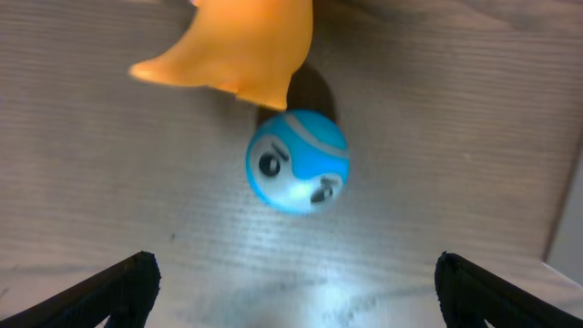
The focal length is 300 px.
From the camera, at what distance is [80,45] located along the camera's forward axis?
188 mm

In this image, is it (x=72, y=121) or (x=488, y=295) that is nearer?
(x=488, y=295)

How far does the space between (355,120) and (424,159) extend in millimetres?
55

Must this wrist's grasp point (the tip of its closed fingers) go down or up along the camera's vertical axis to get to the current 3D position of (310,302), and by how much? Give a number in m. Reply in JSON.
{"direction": "down", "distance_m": 0.071}

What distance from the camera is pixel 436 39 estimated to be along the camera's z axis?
7.38 inches

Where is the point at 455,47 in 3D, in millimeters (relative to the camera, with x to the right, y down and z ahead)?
(104, -75, 189)

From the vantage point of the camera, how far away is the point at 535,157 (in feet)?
0.664

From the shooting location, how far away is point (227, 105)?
0.195 meters

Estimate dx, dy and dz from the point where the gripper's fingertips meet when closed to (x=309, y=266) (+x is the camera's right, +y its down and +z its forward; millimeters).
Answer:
(12, 42, 123)

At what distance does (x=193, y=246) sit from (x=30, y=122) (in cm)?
13.8

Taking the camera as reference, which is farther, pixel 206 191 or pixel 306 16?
pixel 206 191

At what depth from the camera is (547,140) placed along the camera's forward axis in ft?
0.657

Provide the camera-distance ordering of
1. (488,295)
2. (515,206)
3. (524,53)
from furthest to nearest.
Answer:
(515,206) > (524,53) > (488,295)

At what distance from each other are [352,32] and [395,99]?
0.168 ft

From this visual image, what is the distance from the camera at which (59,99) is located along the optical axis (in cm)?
19.5

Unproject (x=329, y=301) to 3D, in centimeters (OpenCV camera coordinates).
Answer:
(2.7, 10.4, 22.4)

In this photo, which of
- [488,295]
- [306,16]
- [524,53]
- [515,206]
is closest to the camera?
[488,295]

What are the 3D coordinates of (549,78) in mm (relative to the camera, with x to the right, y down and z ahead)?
(168, -56, 192)

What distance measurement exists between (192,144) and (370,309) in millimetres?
180

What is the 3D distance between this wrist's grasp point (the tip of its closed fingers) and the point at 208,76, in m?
0.097

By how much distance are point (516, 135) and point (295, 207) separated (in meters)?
0.163

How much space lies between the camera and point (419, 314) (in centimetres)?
22.7

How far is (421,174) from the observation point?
0.672ft

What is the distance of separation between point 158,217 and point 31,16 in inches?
5.91

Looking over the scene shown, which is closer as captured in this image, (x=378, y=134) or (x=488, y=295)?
(x=488, y=295)

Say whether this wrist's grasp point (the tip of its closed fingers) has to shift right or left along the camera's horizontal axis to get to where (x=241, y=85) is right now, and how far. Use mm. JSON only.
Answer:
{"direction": "left", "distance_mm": 24}

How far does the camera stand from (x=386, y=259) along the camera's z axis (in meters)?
0.217
